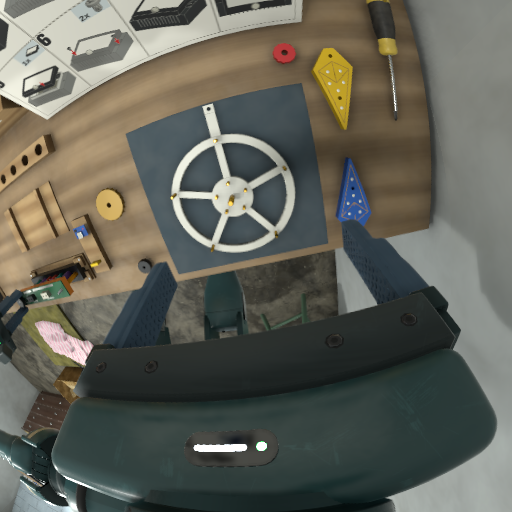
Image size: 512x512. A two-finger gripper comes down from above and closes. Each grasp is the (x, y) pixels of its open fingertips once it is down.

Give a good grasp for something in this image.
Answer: [[299, 75], [358, 86]]

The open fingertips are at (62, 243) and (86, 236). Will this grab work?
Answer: No

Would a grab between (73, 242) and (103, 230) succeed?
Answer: Yes

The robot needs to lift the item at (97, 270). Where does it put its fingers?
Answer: [[80, 248], [103, 240]]

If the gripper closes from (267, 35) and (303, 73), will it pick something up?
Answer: Yes

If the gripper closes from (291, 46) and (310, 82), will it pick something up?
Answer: No

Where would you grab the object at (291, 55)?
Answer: [[265, 48], [301, 62]]

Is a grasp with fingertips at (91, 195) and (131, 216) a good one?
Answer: Yes

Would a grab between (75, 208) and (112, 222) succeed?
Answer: No

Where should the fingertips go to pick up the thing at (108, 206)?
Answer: [[109, 226], [114, 179]]

